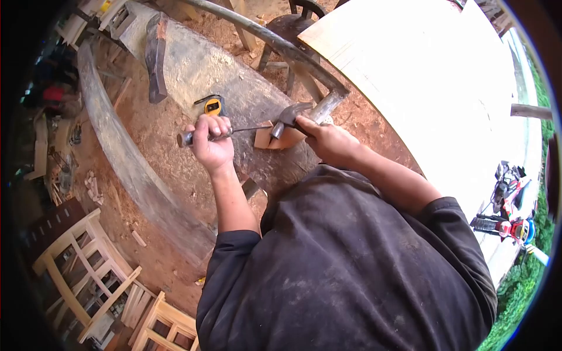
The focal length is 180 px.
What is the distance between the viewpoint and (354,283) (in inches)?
6.58

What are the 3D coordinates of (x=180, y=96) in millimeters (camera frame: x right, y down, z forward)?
(-334, -255, 456)

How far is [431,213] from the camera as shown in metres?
0.239

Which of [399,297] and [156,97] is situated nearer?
[399,297]

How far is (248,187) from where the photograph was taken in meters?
0.562

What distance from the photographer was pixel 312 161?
48.6 centimetres

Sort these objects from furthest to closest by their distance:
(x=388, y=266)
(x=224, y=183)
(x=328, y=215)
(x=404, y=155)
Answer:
(x=404, y=155) → (x=224, y=183) → (x=328, y=215) → (x=388, y=266)

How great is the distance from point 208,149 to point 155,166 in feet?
4.776

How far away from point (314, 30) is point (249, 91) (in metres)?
0.306

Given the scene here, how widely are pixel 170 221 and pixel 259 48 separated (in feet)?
4.374

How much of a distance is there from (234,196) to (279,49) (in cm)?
48.9

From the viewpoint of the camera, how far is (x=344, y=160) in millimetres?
349

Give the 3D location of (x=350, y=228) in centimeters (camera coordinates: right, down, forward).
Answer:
(9.7, 7.6, 25.0)

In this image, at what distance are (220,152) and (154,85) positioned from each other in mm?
390

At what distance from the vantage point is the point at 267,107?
462 mm

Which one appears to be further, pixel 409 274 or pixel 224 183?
pixel 224 183

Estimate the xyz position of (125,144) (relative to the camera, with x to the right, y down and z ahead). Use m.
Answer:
(-0.630, -0.128, 0.488)

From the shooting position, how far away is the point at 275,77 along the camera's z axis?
1204mm

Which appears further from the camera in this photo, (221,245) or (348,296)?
(221,245)

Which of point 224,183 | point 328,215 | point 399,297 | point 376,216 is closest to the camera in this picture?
point 399,297

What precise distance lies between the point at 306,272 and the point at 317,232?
8.7 cm

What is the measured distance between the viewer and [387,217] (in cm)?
25.6

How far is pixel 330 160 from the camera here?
365mm
